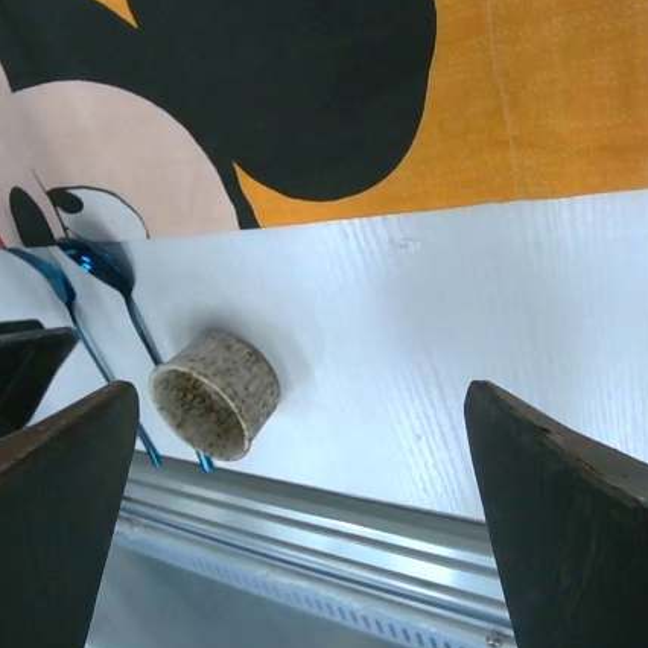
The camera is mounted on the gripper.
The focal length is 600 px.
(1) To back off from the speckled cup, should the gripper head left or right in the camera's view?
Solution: Right.
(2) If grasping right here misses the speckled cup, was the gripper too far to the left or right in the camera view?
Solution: Right.
